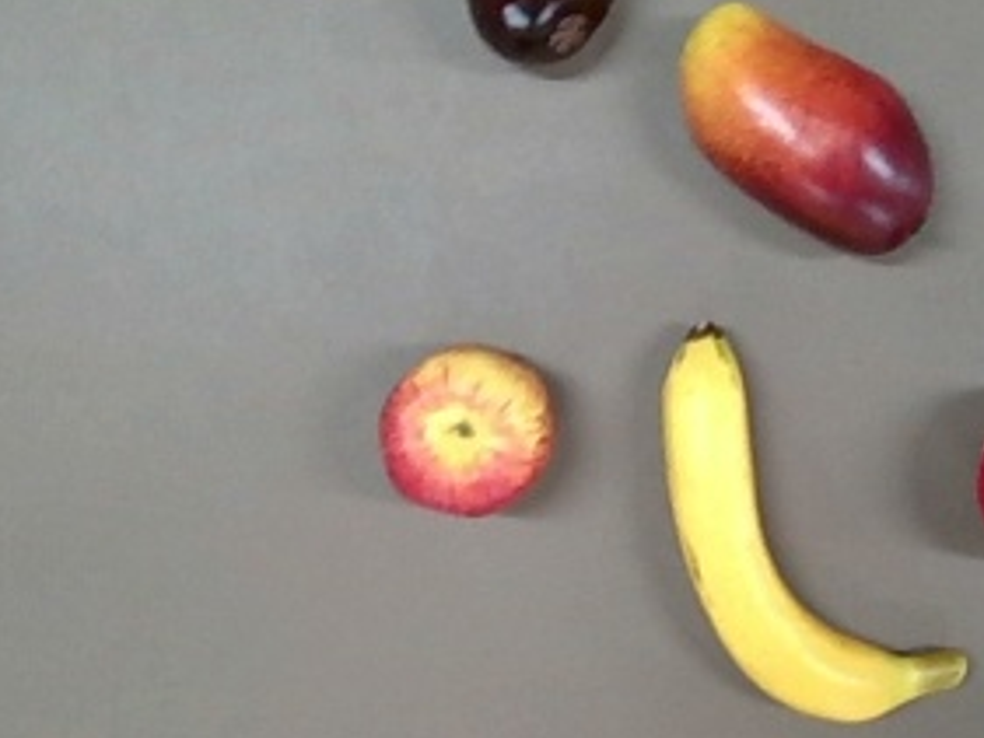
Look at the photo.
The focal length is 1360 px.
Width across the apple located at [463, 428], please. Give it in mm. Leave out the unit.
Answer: 71
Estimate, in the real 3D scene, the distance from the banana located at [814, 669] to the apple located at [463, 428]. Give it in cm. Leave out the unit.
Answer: 18.1
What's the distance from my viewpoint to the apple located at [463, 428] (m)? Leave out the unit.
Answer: 0.548
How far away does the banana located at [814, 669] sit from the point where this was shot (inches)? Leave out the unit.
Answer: 22.7
